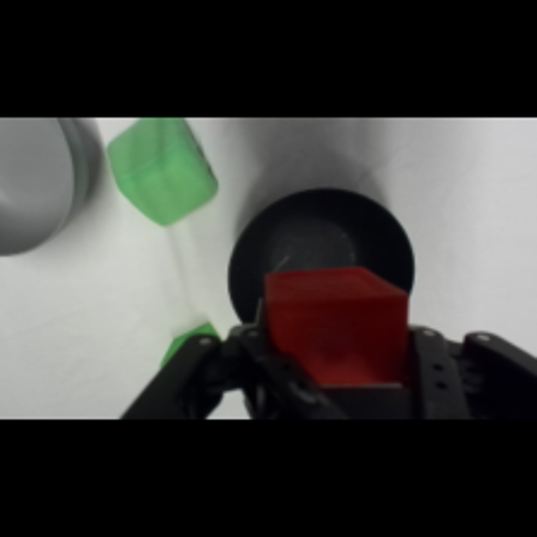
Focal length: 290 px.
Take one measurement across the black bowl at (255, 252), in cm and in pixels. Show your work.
Physical span: about 16.3 cm
Opposite edges: (228, 266), (402, 231)
Apparent span = sqrt((402 - 228)^2 + (266 - 231)^2) = 177 px
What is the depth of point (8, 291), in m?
0.355
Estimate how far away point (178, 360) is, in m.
0.099
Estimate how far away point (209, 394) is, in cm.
10.5
